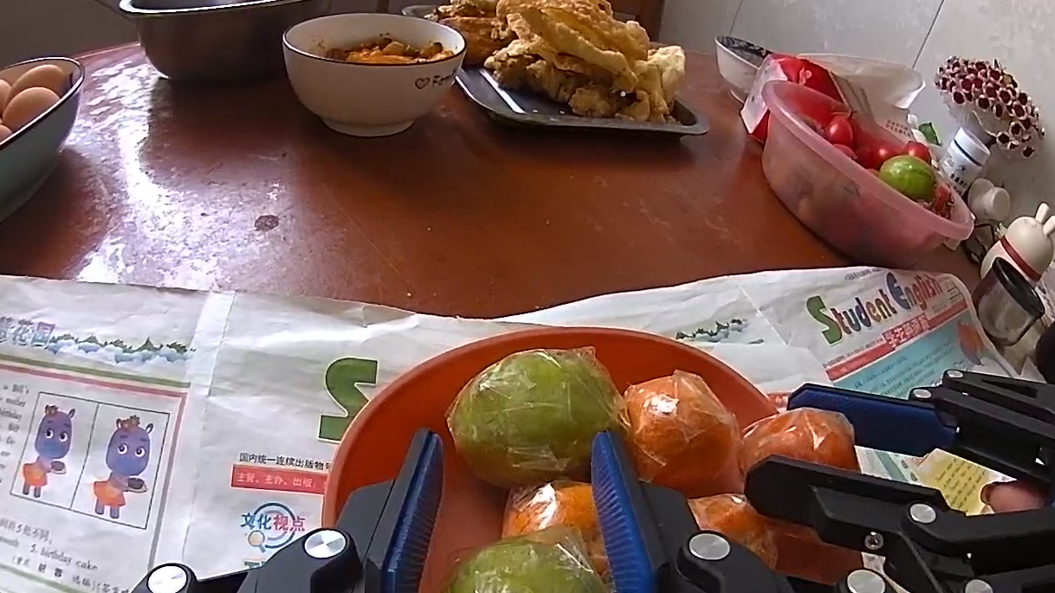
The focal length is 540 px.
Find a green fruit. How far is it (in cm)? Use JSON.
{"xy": [526, 420], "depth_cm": 14.2}
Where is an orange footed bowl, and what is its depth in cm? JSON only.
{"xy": [372, 451], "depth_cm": 14.3}
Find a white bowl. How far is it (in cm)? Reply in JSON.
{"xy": [363, 99], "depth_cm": 27.2}
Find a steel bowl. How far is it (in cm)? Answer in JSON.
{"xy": [209, 25], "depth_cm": 27.1}
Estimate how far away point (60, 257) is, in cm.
19.0
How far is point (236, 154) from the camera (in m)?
0.272
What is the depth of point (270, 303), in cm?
18.6
